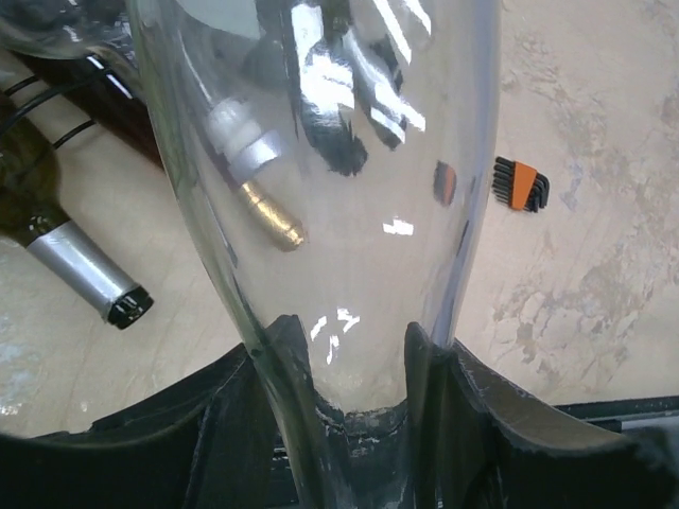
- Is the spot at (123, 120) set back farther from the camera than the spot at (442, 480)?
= yes
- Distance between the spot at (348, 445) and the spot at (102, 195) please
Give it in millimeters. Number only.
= 313
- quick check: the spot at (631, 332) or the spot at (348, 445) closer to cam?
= spot at (348, 445)
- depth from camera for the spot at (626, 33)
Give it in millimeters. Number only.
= 554
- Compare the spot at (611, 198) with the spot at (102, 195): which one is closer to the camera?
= spot at (102, 195)
